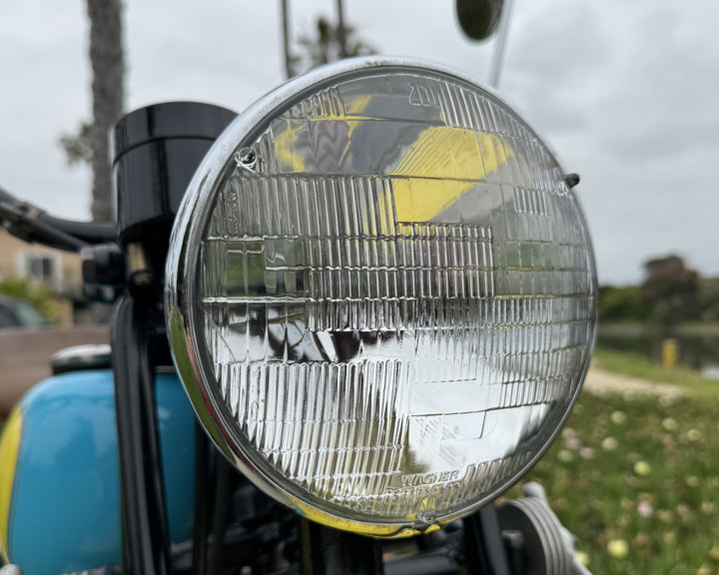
Which of the spot at pixel (310, 369) and the spot at pixel (152, 317) is at the greater distance from the camera? Use a full sentence.
Of the spot at pixel (310, 369) and the spot at pixel (152, 317), the one farther from the camera is the spot at pixel (152, 317).

What's the distance from my viewpoint to the spot at pixel (567, 277)? A rough figure will do. Use a full sentence.
The distance from the camera to the spot at pixel (567, 277) is 349 millimeters.

Is the gap between the camera and the sealed beam lens at pixel (379, 295) smaller than 240 millimeters? (Y/N)
N

In this picture, how far from the camera is the chrome headlight rim? A rough figure will do. Use a full sentence.
From the viewpoint of this photo, the chrome headlight rim is 303 millimeters away.

Range to the spot at pixel (430, 78)? A rough figure will do. Use a full sentence.
The camera sees the spot at pixel (430, 78) at a depth of 335 millimeters.

What is the direct line distance between the chrome headlight rim at pixel (186, 292) and the sealed beam lens at pixel (379, 295)? A rough figure will do. Use a full sentence.
The distance from the chrome headlight rim at pixel (186, 292) to the sealed beam lens at pixel (379, 295) is 73 millimeters.

